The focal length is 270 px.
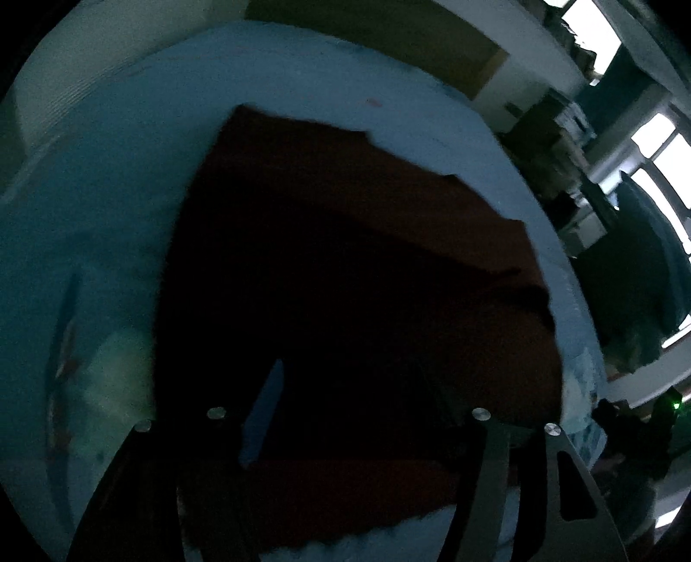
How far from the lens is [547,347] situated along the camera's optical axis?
0.346 metres

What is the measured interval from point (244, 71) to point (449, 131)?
65.2cm

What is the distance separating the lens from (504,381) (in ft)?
0.906

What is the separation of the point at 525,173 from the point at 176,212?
7.028 ft

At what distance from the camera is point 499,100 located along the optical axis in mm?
1400

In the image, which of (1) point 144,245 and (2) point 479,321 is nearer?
(1) point 144,245

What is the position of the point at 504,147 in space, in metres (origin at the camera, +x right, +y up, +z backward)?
(1.183, 1.081, -1.541)

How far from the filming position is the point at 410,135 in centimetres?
55.5

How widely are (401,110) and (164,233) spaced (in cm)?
70.9

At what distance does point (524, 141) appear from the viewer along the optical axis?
149.2cm

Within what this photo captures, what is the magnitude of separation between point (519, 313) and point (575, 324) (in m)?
0.376

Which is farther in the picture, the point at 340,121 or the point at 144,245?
the point at 340,121

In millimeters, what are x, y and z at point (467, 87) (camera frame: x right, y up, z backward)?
(836, 1405, -1304)

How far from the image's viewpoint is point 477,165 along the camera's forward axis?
65.6cm

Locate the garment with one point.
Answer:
(346, 268)

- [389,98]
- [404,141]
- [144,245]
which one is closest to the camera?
[144,245]

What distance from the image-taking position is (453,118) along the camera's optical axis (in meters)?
0.868

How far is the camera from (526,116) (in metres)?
1.436
